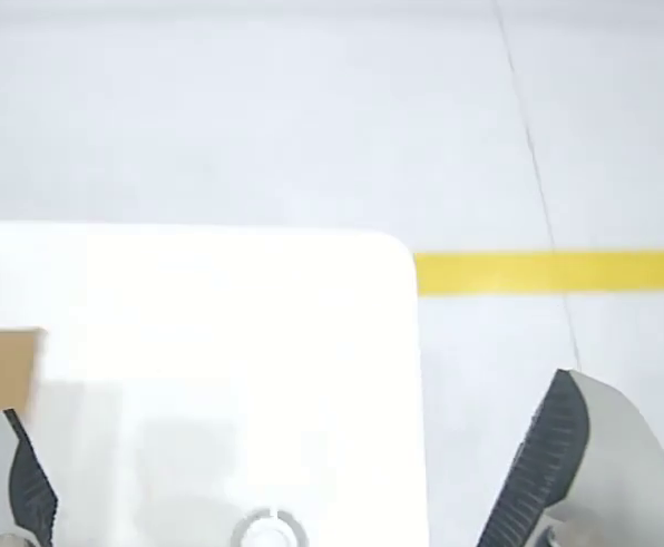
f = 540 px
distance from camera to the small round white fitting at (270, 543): 32 centimeters
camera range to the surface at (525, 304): 109 centimeters
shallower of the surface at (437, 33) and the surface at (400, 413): The surface at (400, 413)
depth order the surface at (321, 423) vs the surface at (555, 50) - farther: The surface at (555, 50)
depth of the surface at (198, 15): 139 centimeters
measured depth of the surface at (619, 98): 140 centimeters
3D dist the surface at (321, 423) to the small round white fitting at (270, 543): 8 centimeters
